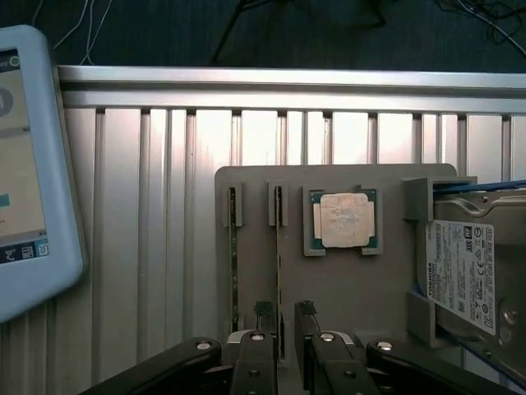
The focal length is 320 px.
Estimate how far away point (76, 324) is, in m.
0.28
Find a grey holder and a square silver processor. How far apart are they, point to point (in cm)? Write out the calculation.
Grey holder: at (370, 288), depth ≈ 27.3 cm
Square silver processor: at (340, 220), depth ≈ 26.0 cm
Difference across the image ≈ 6.4 cm
Depth difference = 27.3 − 26.0 = 1.3 cm
Distance = √(difference across the image² + depth difference²) = √(6.4² + 1.3²) = 6.5 cm
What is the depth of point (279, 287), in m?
0.25
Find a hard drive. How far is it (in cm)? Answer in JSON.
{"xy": [468, 271], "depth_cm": 19.9}
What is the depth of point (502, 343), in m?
0.17
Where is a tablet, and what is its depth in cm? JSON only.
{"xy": [34, 164], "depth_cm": 24.9}
